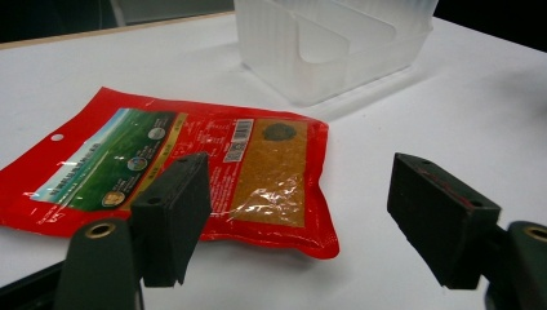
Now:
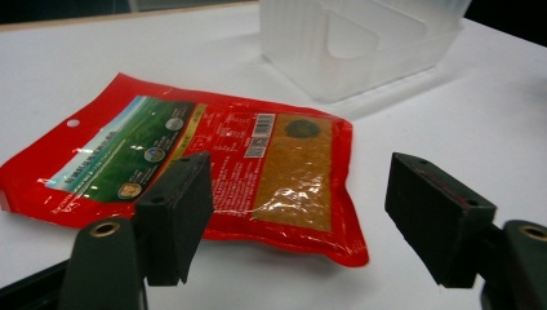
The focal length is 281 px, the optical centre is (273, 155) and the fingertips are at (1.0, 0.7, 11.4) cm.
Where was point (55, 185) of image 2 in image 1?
[40, 197]
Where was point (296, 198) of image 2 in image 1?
[271, 197]
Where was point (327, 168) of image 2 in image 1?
[301, 168]
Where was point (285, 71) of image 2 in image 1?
[264, 78]
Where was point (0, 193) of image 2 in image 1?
out of view
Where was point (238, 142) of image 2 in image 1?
[217, 148]
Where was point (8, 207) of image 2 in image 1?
out of view
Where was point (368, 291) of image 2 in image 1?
[339, 281]
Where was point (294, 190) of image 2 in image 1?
[270, 190]
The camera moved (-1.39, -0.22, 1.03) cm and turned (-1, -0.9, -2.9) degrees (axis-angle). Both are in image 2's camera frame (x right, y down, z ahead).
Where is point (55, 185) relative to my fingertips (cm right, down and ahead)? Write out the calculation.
Match in image 1: (40, 197)
Lens distortion: small
With the camera's turn undone = (40, 197) rotated by (1, 0.9, 2.9) degrees = (46, 180)
Parallax in x = 46 - 55 = -9 px, too small to triangulate
Depth by eye ~ 17.8 cm
Right of the camera ~ -14.0 cm
Down from the camera ~ 1.9 cm
Offset = (right, down, depth) - fingertips = (-14.0, 1.9, 17.8) - (1.0, 0.7, 11.4) = (-15.0, 1.2, 6.4) cm
Would the fingertips close on that exact spot? no
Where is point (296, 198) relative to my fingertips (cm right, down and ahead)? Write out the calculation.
Match in image 1: (271, 197)
Lens distortion: small
With the camera's turn undone = (271, 197) rotated by (1, 0.9, 2.9) degrees = (273, 192)
Parallax in x = 273 - 296 = -23 px
Pixels from centre = 273 - 273 = 0 px
Depth = (focal length * move right - pixels from centre * move ahead) / parallax = (281 * (-1.39) - 0 * 1.03) / (-23) = (-390.59 - 0) / (-23) = -390.59 / (-23) = 17.0 cm
Right of the camera = (x - centre x) * depth / focal length = (296 - 273) * 17.0 / 281 = 1.4 cm
Down from the camera = (y - centre y) * depth / focal length = (198 - 155) * 17.0 / 281 = 2.6 cm
Offset = (right, down, depth) - fingertips = (1.4, 2.6, 17.0) - (1.0, 0.7, 11.4) = (0.4, 1.9, 5.6) cm
Would the fingertips close on that exact spot? no
